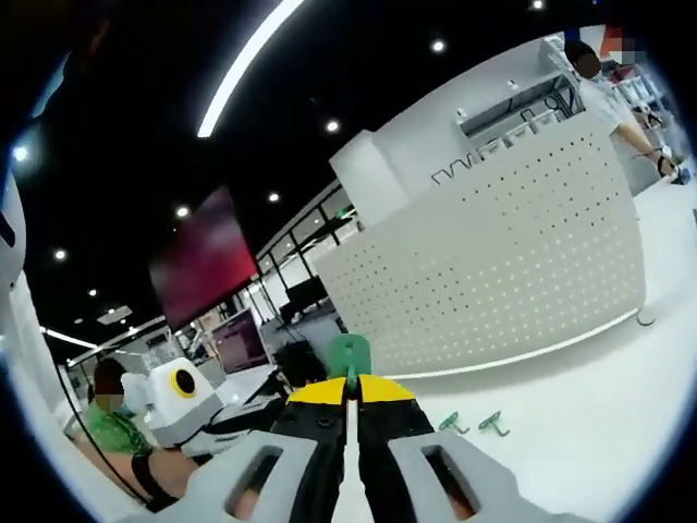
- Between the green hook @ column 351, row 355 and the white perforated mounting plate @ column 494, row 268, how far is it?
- It comes to 33.0 cm.
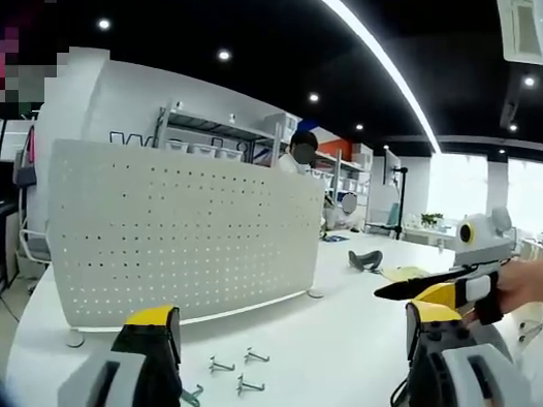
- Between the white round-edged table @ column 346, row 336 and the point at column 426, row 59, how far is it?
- It comes to 318.1 cm.
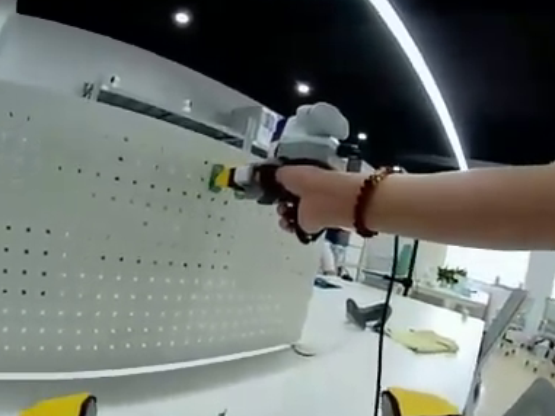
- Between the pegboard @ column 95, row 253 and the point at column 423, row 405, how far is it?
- It comes to 37.6 cm.
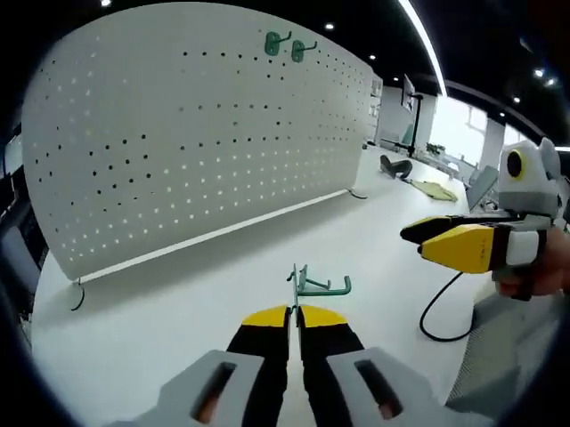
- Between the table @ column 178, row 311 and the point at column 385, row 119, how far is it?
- It comes to 547.5 cm.
